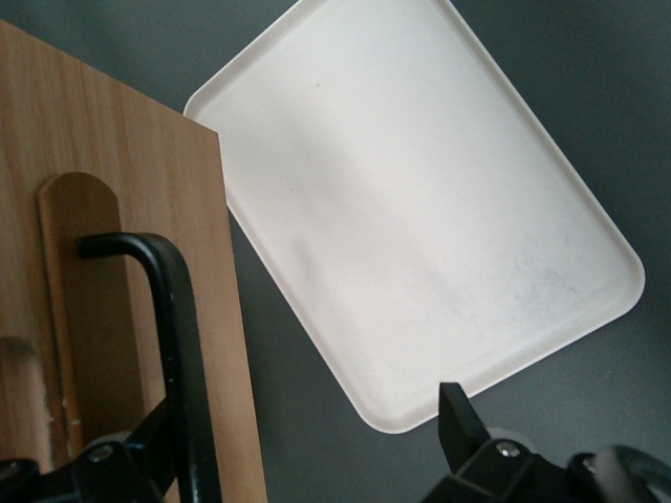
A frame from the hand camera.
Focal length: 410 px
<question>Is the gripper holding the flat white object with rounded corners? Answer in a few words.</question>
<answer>no, not holding it</answer>
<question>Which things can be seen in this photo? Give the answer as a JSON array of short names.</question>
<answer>["white tray", "wooden panel", "black handle", "black gripper", "dark grey surface"]</answer>
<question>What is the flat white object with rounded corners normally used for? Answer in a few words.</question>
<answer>carrying or holding items</answer>
<question>The handle at (177, 346) is less than 0.073 meters from camera, true?</question>
<answer>no</answer>
